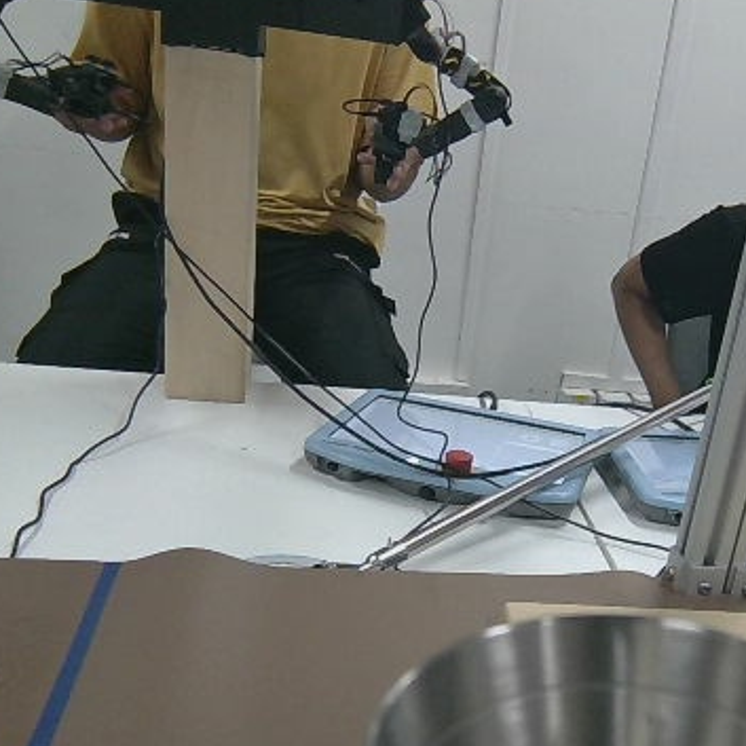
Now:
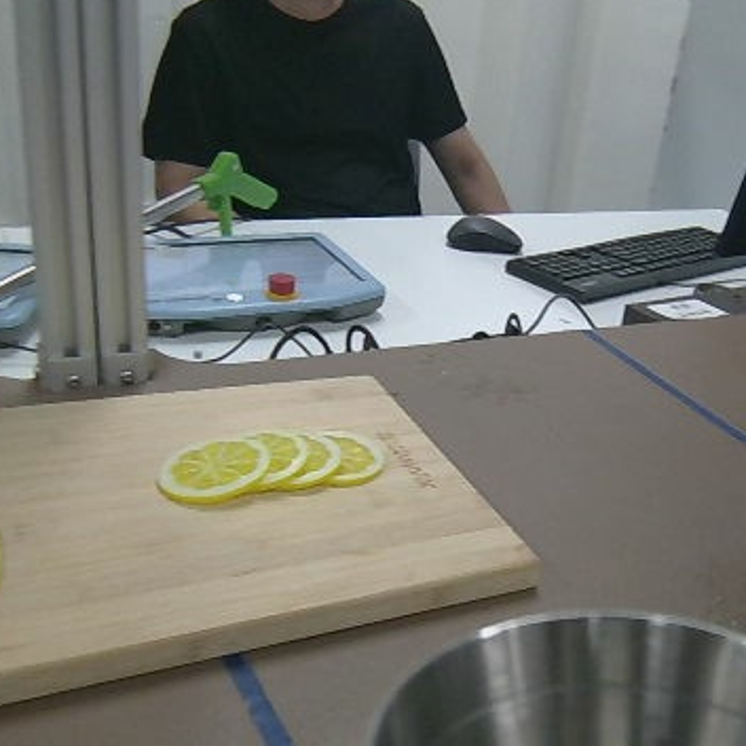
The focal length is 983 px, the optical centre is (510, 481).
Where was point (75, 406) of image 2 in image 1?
[719, 617]
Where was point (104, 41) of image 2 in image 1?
out of view
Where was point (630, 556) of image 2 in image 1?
out of view
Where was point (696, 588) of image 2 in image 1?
out of view
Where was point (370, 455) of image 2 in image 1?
out of view
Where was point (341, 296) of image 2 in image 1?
out of view
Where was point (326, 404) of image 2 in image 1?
out of view
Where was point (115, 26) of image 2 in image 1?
out of view
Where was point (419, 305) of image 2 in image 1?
out of view
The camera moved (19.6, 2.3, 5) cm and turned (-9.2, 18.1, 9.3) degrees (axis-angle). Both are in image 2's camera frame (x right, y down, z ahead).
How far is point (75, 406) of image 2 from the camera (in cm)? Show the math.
Match in image 1: (719, 617)
Lens distortion: small
Without the rotation = (719, 617) rotated by (9.2, -18.1, -9.3) degrees = (411, 447)
Parallax in x = 411 - 75 = 336 px
Pixels from centre = 411 - 510 = -99 px
Depth = (focal length · move right - pixels from centre · move ahead) / parallax = (983 · 19.6 - (-99) · 5) / 336 = (19266.8 - (-495)) / 336 = 19761.8 / 336 = 58.8 cm
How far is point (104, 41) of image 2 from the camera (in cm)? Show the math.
Match in image 1: out of view, so can't triangulate
Depth by eye ≈ 54.1 cm
